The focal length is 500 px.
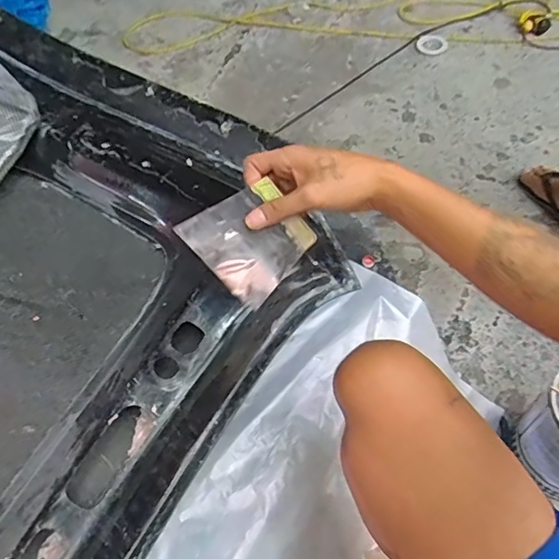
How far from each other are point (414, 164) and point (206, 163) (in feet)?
2.09

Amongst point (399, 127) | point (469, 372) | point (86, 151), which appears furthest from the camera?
point (399, 127)

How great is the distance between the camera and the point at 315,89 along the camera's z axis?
1.48 metres

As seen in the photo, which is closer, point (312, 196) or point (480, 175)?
point (312, 196)

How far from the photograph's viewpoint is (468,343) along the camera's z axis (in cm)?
97.4

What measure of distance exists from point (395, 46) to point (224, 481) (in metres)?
1.44

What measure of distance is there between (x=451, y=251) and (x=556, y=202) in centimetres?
83.0

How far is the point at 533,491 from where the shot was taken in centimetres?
45.4

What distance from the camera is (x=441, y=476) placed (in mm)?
440

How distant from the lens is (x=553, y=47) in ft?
4.84

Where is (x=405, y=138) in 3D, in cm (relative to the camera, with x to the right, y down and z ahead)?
(33.6, -36.9, 132.9)

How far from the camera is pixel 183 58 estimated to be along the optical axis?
1622mm

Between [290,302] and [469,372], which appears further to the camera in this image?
[469,372]

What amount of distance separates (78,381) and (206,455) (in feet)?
0.68

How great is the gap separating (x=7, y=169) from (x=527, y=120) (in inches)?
48.11

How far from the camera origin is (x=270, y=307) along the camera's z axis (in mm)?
729

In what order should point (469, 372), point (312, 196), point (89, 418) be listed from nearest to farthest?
1. point (312, 196)
2. point (89, 418)
3. point (469, 372)

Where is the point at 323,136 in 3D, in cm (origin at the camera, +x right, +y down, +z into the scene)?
(12.1, -38.7, 137.6)

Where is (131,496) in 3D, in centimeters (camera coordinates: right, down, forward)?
(-17.6, 25.8, 57.5)

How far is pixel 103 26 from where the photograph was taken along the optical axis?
1.80 metres

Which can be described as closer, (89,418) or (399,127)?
(89,418)

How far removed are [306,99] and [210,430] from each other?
1.11m

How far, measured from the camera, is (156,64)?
162.2cm
